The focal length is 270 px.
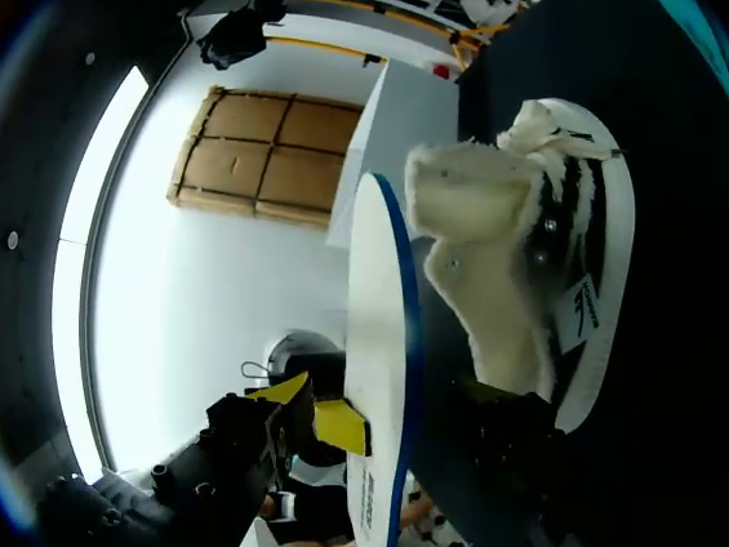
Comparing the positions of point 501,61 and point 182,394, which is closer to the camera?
point 501,61

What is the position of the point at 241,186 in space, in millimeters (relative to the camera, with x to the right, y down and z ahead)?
(-683, -482, 1349)

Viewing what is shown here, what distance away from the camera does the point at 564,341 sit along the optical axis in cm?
10.9

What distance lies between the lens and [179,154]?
128.3 centimetres

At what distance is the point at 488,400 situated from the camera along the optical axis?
3.01 inches

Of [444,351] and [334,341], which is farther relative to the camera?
[334,341]

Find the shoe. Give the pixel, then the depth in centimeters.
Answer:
(542, 274), 10.5 centimeters

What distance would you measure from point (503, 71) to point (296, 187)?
1.276 meters

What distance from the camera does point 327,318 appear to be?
5.094 ft

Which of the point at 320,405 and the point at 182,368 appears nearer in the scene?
the point at 320,405

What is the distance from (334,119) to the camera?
1.450 m

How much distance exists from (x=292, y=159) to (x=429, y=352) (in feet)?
4.510

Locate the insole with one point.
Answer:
[370,401]

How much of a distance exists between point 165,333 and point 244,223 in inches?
33.19

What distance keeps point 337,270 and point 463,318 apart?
4.634 feet

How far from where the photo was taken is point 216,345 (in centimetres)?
139.5

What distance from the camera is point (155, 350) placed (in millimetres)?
1285

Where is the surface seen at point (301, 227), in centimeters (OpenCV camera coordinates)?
(-36.5, -26.3, 152.5)

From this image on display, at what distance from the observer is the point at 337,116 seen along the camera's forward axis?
4.769 feet
